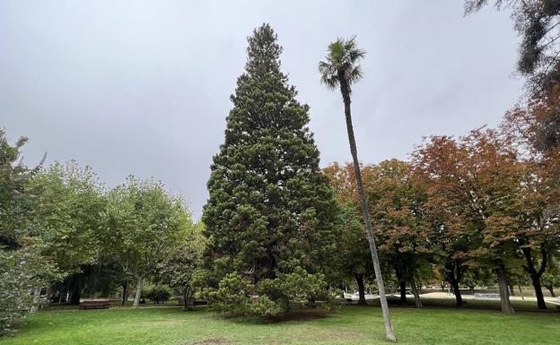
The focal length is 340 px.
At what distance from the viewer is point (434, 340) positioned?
11.5 metres

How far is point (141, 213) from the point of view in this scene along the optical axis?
2816cm

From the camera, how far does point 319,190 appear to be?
2055 centimetres

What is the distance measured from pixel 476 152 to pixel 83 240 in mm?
29607

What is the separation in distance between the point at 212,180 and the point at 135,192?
481 inches

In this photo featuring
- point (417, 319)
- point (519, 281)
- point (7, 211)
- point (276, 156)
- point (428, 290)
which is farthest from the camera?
point (428, 290)

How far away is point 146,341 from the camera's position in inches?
452

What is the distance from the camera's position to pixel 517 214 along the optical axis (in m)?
19.7

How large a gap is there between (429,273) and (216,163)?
2125cm

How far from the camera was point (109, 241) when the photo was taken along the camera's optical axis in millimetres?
28219

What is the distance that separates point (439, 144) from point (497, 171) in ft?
12.3

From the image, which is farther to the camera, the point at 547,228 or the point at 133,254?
the point at 133,254

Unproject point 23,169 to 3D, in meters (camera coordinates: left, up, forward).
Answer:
(6.23, 0.07, 8.15)

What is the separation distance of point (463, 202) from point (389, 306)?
9.75 m

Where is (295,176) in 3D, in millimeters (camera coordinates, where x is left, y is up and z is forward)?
(-958, -219, 20438)

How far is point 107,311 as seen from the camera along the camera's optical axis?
23.1 m

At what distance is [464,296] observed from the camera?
4716 centimetres

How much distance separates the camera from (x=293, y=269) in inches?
699

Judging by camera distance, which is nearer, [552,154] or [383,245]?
[552,154]

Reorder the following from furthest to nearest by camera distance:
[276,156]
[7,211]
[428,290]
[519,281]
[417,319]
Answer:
[428,290], [519,281], [276,156], [417,319], [7,211]

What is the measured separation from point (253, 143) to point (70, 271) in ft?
63.9

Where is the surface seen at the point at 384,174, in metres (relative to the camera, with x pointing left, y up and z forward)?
(-8.59, -0.15, 27.53)
